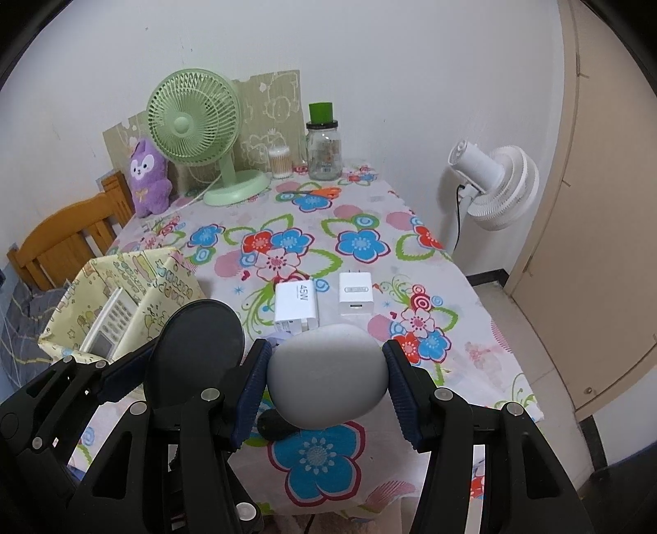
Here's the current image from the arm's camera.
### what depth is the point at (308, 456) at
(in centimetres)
I'd estimate 17.8 cm.

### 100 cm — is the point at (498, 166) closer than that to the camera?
Yes.

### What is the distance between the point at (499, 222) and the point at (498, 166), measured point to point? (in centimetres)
About 16.8 cm apart.

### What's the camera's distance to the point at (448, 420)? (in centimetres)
Somewhere near 6.2 cm.

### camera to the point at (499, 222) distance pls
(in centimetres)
56.6 cm.

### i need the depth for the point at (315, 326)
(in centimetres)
26.6 cm from the camera.

